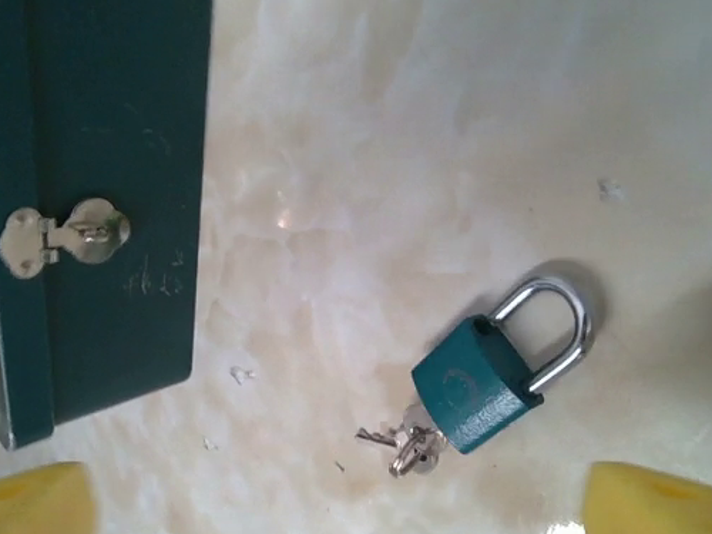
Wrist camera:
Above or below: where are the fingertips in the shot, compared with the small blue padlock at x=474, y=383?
In the shot, the fingertips are below the small blue padlock at x=474, y=383.
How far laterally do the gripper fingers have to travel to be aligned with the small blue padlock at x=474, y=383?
3.1 centimetres right, approximately.
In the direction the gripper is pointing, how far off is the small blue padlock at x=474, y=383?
3.4 centimetres.
